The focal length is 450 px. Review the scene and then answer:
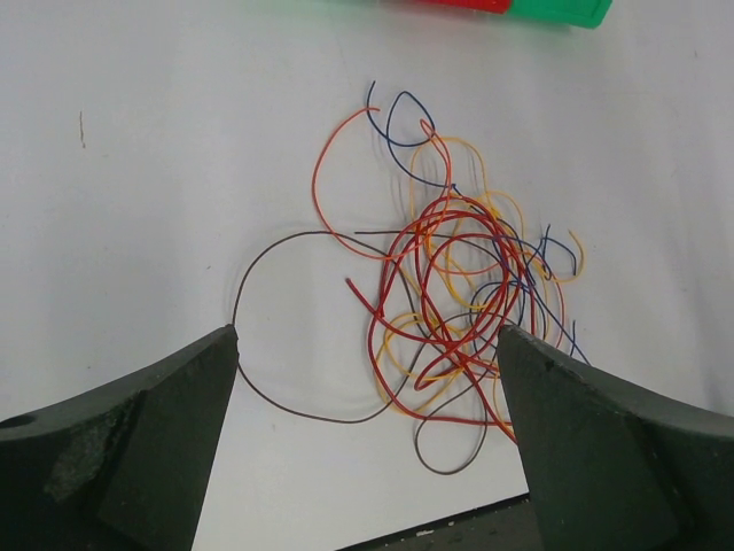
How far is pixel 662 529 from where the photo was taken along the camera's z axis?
6.9 cm

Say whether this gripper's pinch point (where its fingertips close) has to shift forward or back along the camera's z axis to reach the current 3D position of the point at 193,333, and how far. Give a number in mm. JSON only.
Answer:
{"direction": "forward", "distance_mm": 162}

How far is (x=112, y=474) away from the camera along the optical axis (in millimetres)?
77

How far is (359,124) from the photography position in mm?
379

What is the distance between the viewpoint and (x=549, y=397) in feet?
0.345

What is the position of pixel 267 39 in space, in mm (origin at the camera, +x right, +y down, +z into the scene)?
(-83, -192, 357)

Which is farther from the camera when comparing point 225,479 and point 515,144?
point 515,144

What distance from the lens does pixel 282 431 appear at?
0.327 meters

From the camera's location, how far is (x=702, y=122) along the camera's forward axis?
1.828ft

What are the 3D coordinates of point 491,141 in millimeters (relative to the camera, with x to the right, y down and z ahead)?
(116, -131, 429)

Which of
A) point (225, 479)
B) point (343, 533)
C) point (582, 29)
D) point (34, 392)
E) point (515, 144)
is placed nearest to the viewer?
point (34, 392)

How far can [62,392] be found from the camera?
27.9 centimetres

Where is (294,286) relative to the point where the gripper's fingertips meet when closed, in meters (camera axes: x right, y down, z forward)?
(-0.057, -0.012, 0.193)

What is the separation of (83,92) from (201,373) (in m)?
0.285

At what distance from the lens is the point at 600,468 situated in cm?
8.3

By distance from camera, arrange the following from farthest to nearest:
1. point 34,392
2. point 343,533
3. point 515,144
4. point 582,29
point 582,29 > point 515,144 > point 343,533 > point 34,392

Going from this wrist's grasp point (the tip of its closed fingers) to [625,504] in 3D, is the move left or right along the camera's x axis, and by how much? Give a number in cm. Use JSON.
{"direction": "right", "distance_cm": 4.5}

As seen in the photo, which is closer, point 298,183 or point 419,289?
point 298,183

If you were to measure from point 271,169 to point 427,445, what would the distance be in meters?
0.255

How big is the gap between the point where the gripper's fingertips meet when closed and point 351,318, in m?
0.207

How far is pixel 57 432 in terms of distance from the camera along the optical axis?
0.213ft

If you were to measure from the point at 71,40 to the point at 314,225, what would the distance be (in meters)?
0.207

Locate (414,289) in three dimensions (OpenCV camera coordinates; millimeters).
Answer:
(37, 9, 379)

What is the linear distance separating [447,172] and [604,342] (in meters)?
0.243

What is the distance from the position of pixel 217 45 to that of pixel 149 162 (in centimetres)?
10.8

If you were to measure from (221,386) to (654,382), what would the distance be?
492 millimetres
